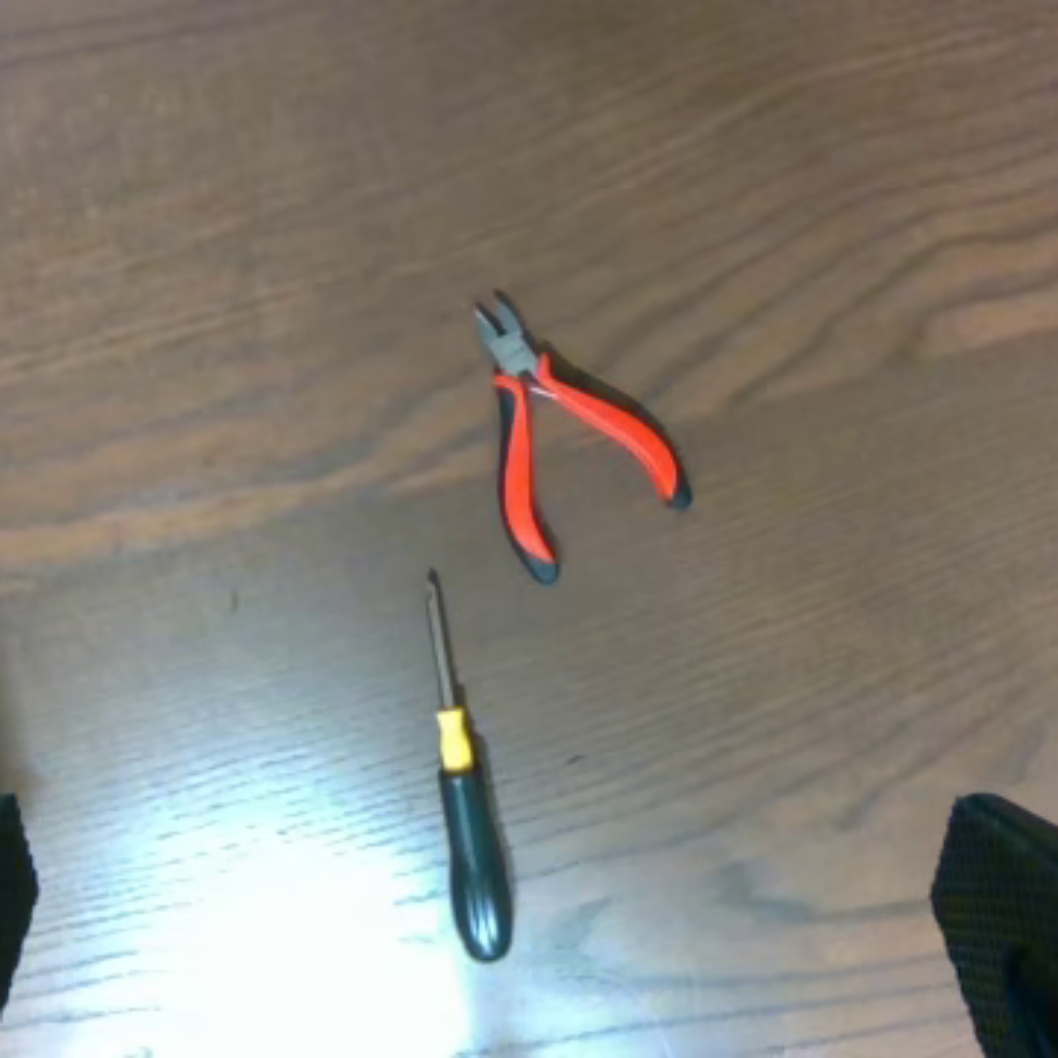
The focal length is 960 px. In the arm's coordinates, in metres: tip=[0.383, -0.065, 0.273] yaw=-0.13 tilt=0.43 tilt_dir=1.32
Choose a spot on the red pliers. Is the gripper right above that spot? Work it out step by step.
Red pliers: pixel (527, 377)
Where the gripper would land: (440, 612)
Offset right in the picture ≈ 0.032 m
Offset up in the picture ≈ 0.092 m
Picture right, in the arm's axes = (cos(yaw), sin(yaw)) = (cos(-0.13), sin(-0.13)) = (0.992, -0.130)
Picture up, in the arm's axes = (-sin(yaw), cos(yaw)) = (0.130, 0.992)
Move = offset right × picture right + offset up × picture up = 0.032 × (0.992, -0.130) + 0.092 × (0.130, 0.992) = (0.044, 0.087) m
Target = tip + move = (0.383, -0.065) + (0.044, 0.087) = (0.427, 0.022) m
Length of the move = √(0.044² + 0.087²) = 0.097 m
Lined up (within 0.02 m)? 0.097 ≥ 0.02, so no
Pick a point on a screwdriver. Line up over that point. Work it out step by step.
Screwdriver: pixel (480, 880)
Where the gripper would land: (440, 612)
Offset right in the picture ≈ 0.015 m
Offset up in the picture ≈ -0.103 m
Picture right, in the arm's axes = (cos(yaw), sin(yaw)) = (cos(-0.13), sin(-0.13)) = (0.992, -0.130)
Picture up, in the arm's axes = (-sin(yaw), cos(yaw)) = (0.130, 0.992)
Move = offset right × picture right + offset up × picture up = 0.015 × (0.992, -0.130) + (-0.103) × (0.130, 0.992) = (0.001, -0.104) m
Target = tip + move = (0.383, -0.065) + (0.001, -0.104) = (0.384, -0.169) m
Length of the move = √(0.001² + (-0.104)²) = 0.104 m
Lined up before the move (within 0.02 m)? 0.104 ≥ 0.02, so no
